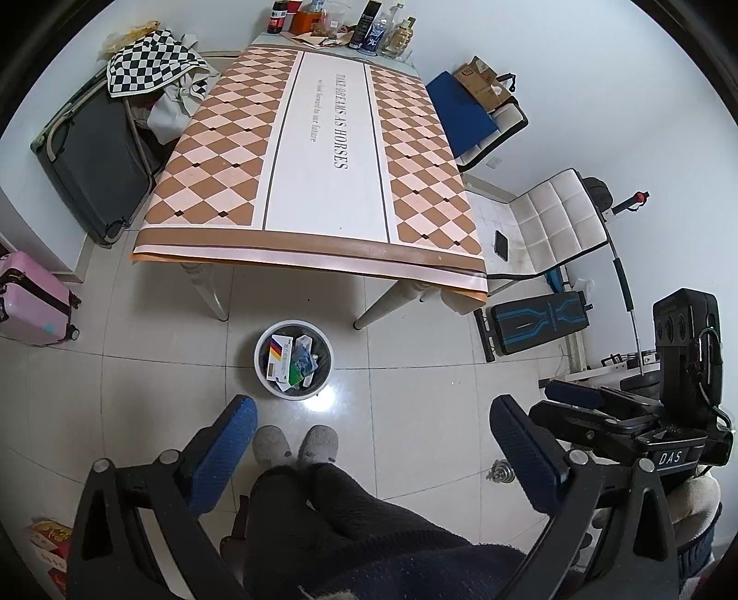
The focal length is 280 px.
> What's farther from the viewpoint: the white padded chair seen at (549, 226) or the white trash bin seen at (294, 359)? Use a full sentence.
Checking the white padded chair seen at (549, 226) against the white trash bin seen at (294, 359), the farther from the camera turns out to be the white padded chair.
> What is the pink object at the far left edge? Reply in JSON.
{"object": "suitcase"}
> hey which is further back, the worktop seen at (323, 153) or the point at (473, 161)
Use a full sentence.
Of the worktop seen at (323, 153) and the point at (473, 161), the more distant from the viewpoint is the point at (473, 161).
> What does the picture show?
A fisheye view of a room with a table under a checkered cover, a small bin on the floor, chairs, luggage, and a person's legs between dark gripper parts.
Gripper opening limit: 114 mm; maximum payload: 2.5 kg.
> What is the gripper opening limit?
114 mm
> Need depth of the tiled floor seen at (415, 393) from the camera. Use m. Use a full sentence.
The distance from the camera to the tiled floor seen at (415, 393) is 1.222 meters.
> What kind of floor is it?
The floor is covered in pale, shiny tiles.
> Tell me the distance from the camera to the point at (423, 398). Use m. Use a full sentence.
The distance from the camera to the point at (423, 398) is 1.228 meters.
